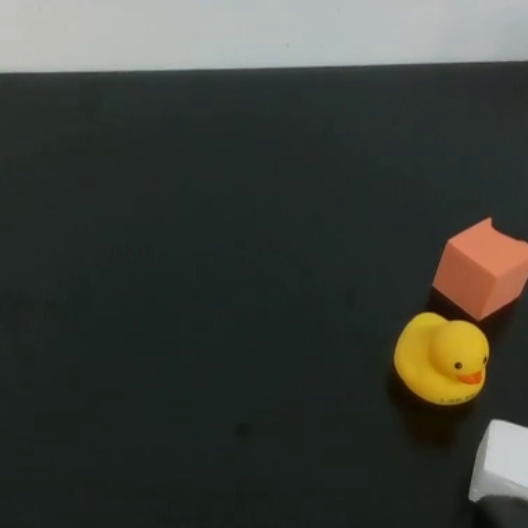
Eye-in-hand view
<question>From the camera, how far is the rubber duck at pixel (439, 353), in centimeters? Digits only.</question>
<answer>46</answer>
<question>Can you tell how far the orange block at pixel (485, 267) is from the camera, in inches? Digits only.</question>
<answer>20</answer>
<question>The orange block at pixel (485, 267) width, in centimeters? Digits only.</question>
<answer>6</answer>
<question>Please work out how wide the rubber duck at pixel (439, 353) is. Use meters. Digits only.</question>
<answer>0.05</answer>
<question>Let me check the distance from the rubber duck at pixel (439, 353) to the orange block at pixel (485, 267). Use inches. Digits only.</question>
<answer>3</answer>
